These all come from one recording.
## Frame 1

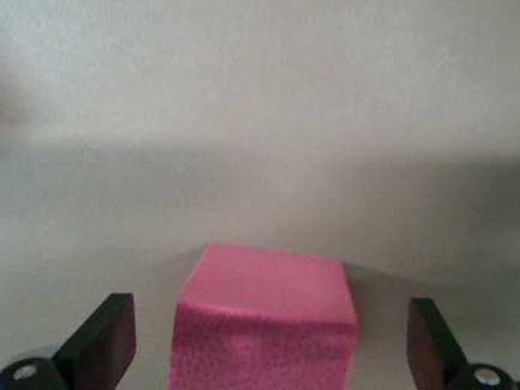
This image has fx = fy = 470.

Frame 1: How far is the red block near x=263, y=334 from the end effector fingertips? Roughly 1.5 centimetres
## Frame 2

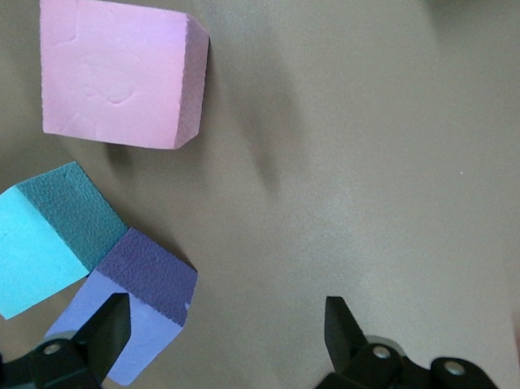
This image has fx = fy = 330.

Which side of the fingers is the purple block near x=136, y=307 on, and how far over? Left by 5.3 centimetres
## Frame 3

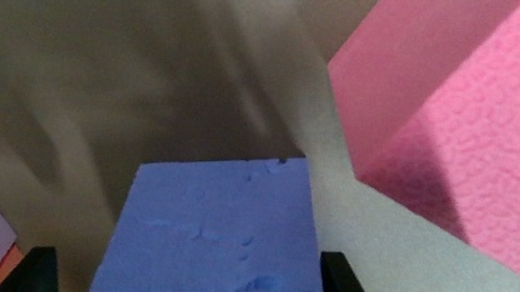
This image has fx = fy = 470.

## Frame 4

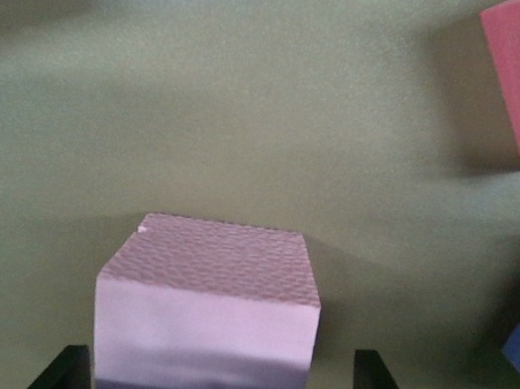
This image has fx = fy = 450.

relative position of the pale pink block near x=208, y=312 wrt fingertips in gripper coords Left by 0.1 centimetres, up by 3.8 centimetres, back by 4.5 centimetres
